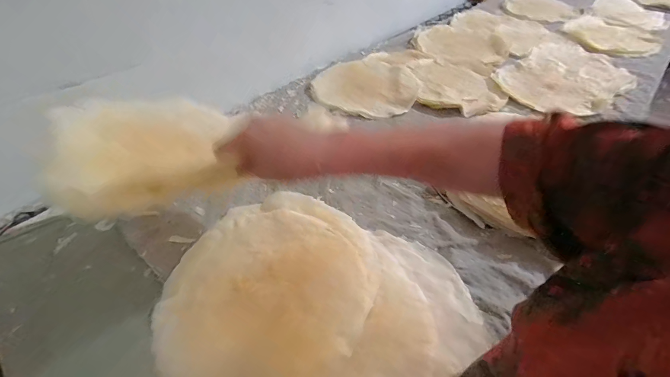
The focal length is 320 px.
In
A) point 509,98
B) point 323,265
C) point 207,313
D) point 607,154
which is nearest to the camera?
point 607,154

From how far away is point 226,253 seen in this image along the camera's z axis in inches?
26.23

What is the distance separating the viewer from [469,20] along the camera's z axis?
1538 millimetres

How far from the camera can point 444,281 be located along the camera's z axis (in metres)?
0.630

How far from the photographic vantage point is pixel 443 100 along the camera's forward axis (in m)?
1.059

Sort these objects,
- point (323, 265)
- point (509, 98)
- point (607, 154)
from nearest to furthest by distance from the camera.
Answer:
point (607, 154) < point (323, 265) < point (509, 98)

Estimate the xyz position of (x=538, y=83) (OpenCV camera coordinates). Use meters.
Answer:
(0.749, -0.387, 1.184)

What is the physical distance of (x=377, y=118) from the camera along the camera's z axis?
1.051 meters

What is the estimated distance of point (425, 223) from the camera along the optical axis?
0.748m

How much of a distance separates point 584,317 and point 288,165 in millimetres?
282

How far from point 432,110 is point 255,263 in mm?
754

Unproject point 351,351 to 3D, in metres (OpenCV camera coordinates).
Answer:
(0.027, 0.263, 0.518)

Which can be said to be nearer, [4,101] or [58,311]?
[58,311]

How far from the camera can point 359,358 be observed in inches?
20.19

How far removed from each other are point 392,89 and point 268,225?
0.698 metres

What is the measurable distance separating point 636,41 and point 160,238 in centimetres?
187.3

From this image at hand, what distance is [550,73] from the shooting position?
120.2 centimetres

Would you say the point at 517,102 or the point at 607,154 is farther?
the point at 517,102

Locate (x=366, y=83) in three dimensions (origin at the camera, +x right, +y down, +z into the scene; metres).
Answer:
(0.115, -0.380, 1.163)

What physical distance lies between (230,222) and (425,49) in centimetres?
110.7

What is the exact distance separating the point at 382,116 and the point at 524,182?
76.6 cm

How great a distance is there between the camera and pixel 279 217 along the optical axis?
0.737 m

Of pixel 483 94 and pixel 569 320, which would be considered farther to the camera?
pixel 483 94
